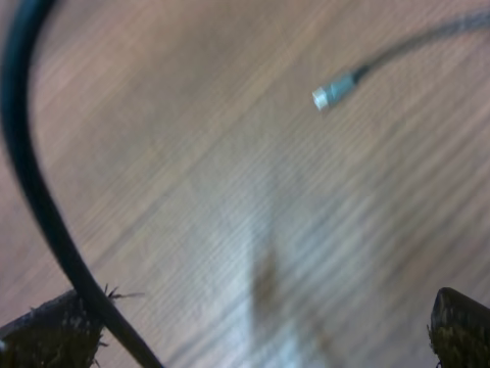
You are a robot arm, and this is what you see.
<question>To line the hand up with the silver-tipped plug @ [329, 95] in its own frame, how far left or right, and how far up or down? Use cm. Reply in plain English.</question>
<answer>The alignment correction needed for the silver-tipped plug @ [329, 95] in gripper coordinates is 3.5 cm right and 3.3 cm up.</answer>
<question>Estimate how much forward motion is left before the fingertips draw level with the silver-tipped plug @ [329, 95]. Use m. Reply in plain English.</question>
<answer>Only counting the approach direction, the silver-tipped plug @ [329, 95] is forward of the fingertip plane by 0.146 m.</answer>
